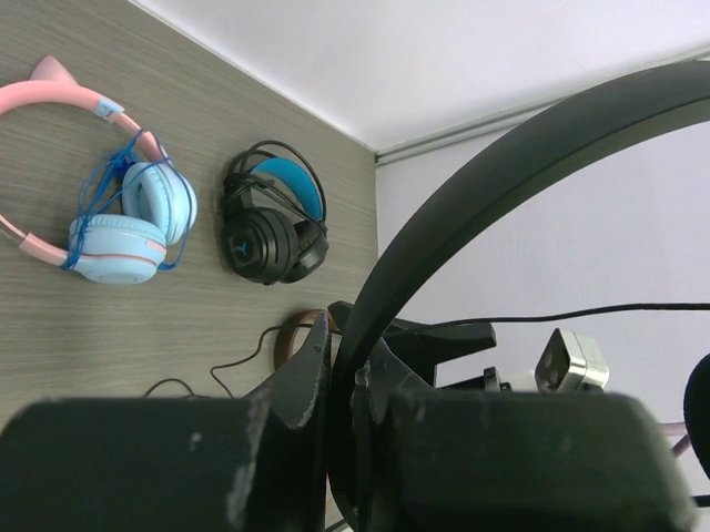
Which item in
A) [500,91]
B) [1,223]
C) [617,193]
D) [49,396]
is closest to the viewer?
[1,223]

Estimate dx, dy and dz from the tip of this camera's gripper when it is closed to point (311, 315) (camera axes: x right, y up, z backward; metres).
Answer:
(-0.067, -0.055, -0.532)

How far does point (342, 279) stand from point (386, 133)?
334 millimetres

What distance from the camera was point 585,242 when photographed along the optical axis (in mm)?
751

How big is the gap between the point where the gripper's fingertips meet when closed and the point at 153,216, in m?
0.366

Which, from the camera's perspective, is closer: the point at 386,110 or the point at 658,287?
the point at 658,287

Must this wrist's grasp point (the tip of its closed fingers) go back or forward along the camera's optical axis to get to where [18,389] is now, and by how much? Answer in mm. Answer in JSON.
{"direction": "forward", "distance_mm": 233}

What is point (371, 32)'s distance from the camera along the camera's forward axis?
0.618 meters

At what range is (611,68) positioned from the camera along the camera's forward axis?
72.5 cm

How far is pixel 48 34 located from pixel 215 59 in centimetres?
22.3

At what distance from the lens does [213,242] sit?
1.895 ft

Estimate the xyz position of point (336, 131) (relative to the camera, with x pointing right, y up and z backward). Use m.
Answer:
(-0.038, 0.270, -0.857)

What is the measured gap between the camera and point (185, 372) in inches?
20.44

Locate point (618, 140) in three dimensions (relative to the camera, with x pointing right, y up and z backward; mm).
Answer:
(46, 22, -75)

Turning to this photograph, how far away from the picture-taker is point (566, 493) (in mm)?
30

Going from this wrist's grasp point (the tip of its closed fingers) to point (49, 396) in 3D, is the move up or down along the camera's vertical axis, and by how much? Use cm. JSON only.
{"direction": "down", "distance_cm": 10.1}

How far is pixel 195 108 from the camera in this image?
0.583 metres

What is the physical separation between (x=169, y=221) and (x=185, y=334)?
0.490ft

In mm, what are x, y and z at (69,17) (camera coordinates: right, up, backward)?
(-307, 269, -461)

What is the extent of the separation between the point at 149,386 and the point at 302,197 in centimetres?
36.0

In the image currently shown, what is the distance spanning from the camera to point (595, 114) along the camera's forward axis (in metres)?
0.078

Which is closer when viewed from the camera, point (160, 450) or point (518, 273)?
point (160, 450)

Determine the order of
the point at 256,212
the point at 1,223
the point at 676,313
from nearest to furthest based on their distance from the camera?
the point at 1,223 < the point at 256,212 < the point at 676,313

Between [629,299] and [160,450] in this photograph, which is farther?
[629,299]

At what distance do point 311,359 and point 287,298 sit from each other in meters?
0.586

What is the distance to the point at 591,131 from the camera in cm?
7.6

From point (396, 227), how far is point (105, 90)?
624 mm
